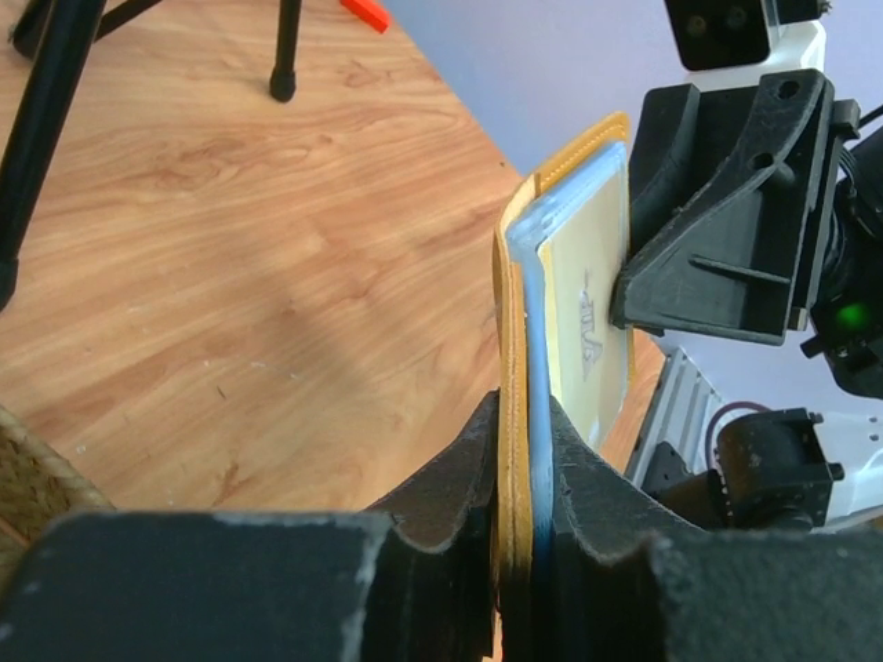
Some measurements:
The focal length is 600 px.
**Relative to where the hand is now, is the brown woven compartment tray at 6,483 left or right?**
left

